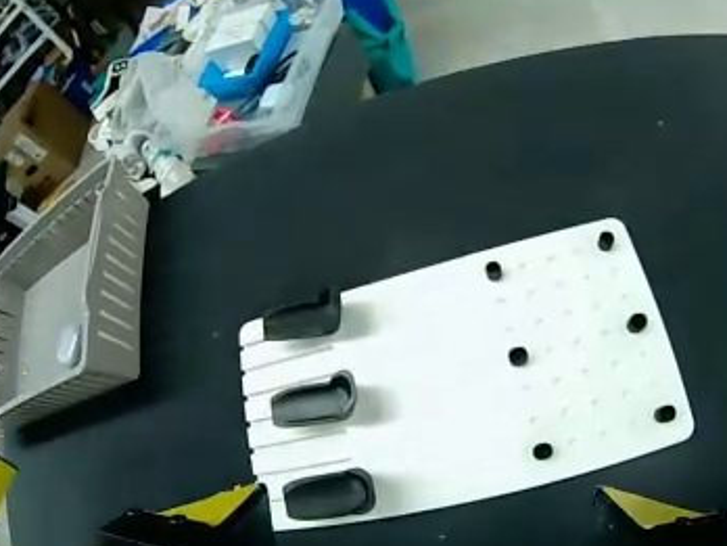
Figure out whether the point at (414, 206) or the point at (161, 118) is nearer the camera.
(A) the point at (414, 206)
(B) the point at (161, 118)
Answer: A
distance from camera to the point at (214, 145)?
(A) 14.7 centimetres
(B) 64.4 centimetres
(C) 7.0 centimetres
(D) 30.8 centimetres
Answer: B
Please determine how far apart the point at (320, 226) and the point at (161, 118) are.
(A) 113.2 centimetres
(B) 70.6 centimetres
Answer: B
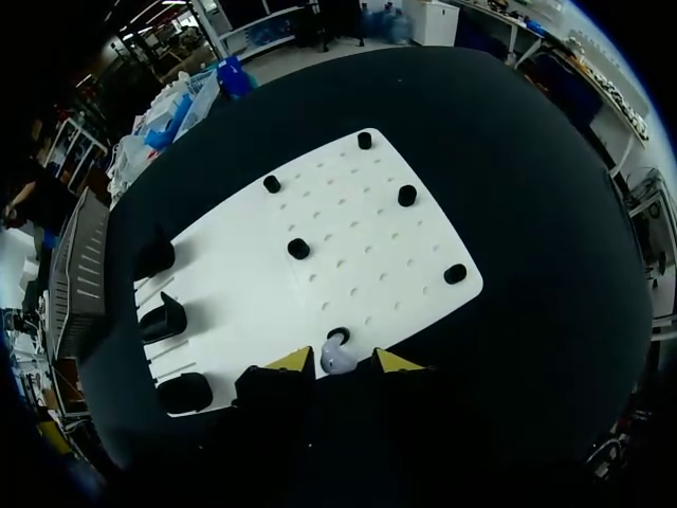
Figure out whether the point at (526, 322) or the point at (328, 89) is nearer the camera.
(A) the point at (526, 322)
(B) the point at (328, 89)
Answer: A
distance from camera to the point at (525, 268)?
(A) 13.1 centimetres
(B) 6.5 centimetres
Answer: A
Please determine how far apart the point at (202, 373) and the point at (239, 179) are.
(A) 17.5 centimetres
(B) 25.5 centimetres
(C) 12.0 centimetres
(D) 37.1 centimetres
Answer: A
